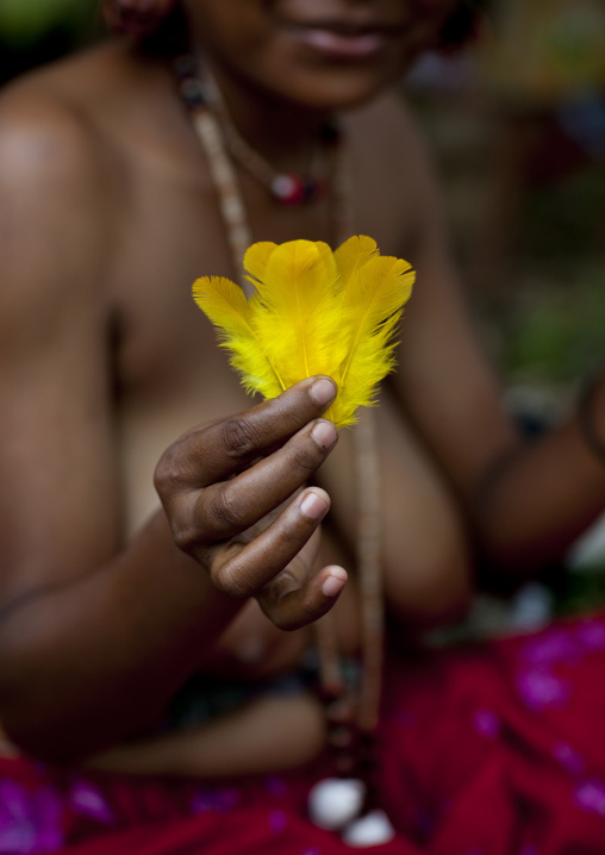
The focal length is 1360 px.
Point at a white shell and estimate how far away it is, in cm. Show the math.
Pixel: (335, 802)
Edge pixels: (311, 819), (362, 782)
Size in pixels = sqrt((362 - 311)^2 + (819 - 782)^2) = 63 px
True size ≈ 3.5 cm
Depth = focal length * true size / size in pixels = 1360 * 3.5 / 63 = 75.6 cm
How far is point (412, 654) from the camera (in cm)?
89.6
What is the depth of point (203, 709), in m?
0.739
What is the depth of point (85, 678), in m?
0.612
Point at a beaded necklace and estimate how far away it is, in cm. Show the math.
Pixel: (365, 436)
Edge pixels: (186, 55), (376, 841)
Size in pixels = sqrt((376 - 186)^2 + (841 - 55)^2) = 809 px
True size ≈ 46.2 cm
Depth = focal length * true size / size in pixels = 1360 * 46.2 / 809 = 77.7 cm
